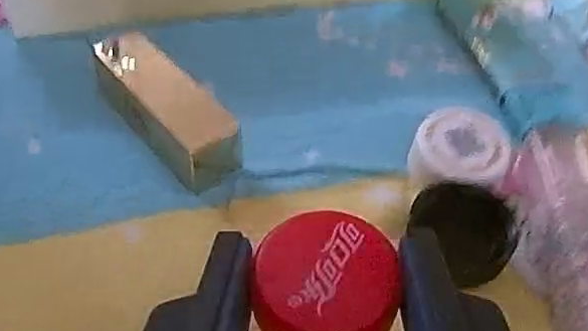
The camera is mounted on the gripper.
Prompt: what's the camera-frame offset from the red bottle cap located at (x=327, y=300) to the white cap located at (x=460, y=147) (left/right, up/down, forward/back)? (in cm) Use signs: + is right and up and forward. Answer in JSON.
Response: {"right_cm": 3.9, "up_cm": 2.1, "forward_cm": 7.0}

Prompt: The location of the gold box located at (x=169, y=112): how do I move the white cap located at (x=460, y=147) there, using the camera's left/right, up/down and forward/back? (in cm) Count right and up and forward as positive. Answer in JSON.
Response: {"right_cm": -8.5, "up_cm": 1.0, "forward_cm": -0.3}

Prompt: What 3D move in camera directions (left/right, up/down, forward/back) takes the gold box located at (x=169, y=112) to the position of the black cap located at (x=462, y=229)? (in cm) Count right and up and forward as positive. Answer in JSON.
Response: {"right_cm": 8.1, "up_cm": -3.0, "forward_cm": -1.9}

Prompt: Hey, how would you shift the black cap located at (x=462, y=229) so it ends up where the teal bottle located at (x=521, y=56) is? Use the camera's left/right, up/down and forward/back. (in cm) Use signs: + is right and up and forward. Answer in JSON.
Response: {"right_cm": 3.7, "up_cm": 4.9, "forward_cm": 6.8}

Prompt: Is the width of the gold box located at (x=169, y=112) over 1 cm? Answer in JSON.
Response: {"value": true}

